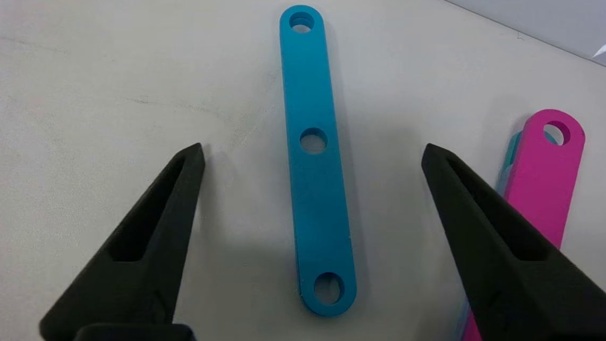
Tell me the width of the loose blue bar near <317, 189> in the real world.
Answer:
roughly 0.018 m
What is the real-world size of the loose blue bar near <317, 189> at its longest?
Answer:
roughly 0.116 m
What distance separates the pink bar near <540, 189> from the camera?
Answer:
roughly 0.115 m
